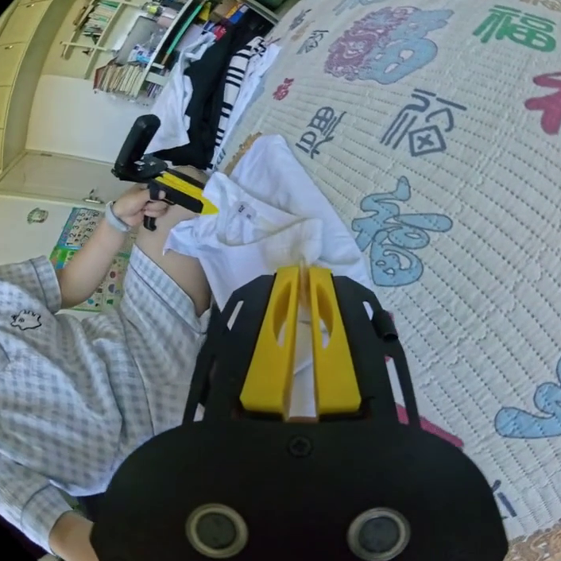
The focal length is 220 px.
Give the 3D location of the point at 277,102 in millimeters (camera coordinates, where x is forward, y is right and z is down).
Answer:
(271, -9, -263)

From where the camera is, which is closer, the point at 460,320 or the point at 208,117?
the point at 460,320

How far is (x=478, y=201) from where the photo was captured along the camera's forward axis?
0.10m

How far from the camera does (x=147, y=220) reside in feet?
1.16

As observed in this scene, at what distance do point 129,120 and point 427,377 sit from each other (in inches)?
117.74

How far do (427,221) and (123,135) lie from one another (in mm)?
2970

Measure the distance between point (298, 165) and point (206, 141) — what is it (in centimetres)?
30.8

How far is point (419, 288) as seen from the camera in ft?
0.41

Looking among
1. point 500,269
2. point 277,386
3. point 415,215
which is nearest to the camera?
point 277,386

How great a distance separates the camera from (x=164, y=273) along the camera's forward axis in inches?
16.49

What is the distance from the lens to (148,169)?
0.28 m

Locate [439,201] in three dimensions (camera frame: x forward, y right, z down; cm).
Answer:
(11.4, 10.0, -5.0)

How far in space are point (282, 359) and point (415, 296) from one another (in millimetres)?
100

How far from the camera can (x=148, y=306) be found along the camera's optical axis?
0.39 m

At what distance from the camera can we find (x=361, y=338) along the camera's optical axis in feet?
0.25

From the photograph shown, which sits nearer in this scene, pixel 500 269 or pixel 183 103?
pixel 500 269

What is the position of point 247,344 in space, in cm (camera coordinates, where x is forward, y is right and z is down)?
(7.8, -1.2, 2.3)

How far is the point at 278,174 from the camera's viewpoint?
0.24 meters

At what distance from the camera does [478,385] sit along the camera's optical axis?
8.8 cm

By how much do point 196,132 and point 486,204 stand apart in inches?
19.48

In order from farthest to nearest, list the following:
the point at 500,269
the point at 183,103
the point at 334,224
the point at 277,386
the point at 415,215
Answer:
the point at 183,103, the point at 334,224, the point at 415,215, the point at 500,269, the point at 277,386

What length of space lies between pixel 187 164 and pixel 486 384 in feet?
1.91

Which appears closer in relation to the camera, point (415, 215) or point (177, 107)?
point (415, 215)
